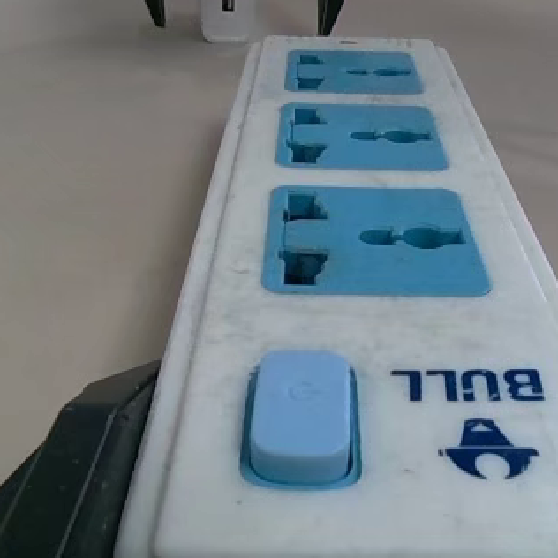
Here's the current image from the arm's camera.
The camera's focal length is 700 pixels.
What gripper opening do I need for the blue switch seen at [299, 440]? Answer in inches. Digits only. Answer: 0.4
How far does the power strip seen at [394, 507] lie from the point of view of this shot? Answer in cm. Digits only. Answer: 6.9
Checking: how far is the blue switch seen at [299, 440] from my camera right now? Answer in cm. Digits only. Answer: 7.1
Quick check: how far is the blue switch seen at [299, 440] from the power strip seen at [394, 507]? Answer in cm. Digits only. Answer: 1.2
